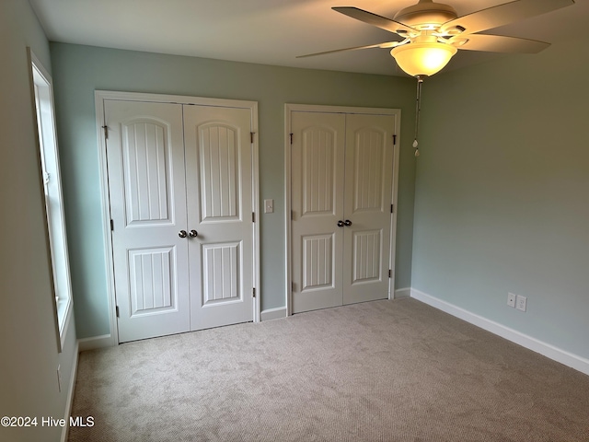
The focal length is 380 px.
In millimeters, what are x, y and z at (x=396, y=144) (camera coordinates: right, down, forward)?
(1090, -824, 4043)

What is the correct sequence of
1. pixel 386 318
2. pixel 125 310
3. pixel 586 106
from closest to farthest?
pixel 586 106, pixel 125 310, pixel 386 318

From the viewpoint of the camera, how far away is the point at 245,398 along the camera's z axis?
8.10ft

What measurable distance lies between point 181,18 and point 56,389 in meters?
2.25

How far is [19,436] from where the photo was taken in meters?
1.31

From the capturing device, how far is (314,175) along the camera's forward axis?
373 centimetres

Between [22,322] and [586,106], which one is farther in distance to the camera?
[586,106]

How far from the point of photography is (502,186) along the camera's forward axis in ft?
10.8

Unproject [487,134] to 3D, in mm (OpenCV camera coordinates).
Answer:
(1725, -770, 3373)

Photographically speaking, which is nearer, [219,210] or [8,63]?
[8,63]

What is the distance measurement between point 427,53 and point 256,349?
8.14 ft

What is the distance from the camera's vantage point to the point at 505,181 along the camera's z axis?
3.24 metres

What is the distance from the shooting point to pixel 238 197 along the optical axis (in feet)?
11.3

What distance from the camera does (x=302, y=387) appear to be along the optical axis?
8.50 feet

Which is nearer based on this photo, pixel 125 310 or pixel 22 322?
pixel 22 322

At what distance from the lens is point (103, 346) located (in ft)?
10.3

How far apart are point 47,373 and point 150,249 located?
1.44 m

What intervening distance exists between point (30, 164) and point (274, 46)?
185 cm

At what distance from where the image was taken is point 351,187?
12.8 ft

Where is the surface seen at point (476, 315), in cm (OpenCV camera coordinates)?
(173, 90, 359)

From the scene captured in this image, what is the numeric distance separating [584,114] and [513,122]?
0.54m

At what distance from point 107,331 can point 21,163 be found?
6.22 ft

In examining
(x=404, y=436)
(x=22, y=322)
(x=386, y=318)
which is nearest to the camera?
(x=22, y=322)
